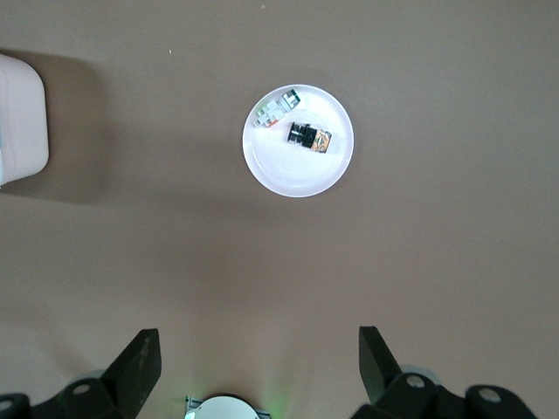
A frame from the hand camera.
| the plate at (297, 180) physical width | 0.186 m |
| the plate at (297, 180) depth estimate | 0.591 m |
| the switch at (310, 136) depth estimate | 0.548 m |
